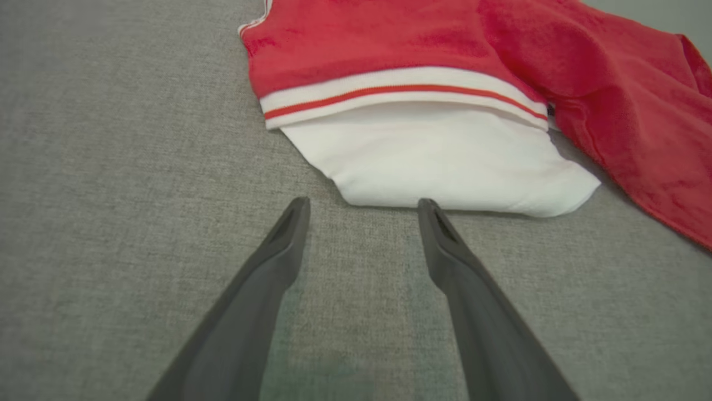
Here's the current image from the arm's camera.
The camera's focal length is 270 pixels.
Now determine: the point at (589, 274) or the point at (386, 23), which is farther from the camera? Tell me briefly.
Looks like the point at (386, 23).
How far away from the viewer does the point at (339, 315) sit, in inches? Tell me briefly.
Roughly 4.0 inches from the viewpoint.
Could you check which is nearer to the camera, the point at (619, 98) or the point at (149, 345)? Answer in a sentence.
It looks like the point at (149, 345) is nearer.
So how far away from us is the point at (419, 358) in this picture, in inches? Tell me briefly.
Estimated at 3.9 inches.
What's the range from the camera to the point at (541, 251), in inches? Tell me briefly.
Approximately 5.0 inches.
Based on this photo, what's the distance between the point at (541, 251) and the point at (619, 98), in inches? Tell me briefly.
Roughly 3.5 inches.
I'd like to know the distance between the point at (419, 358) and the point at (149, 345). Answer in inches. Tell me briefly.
Just about 3.7 inches.
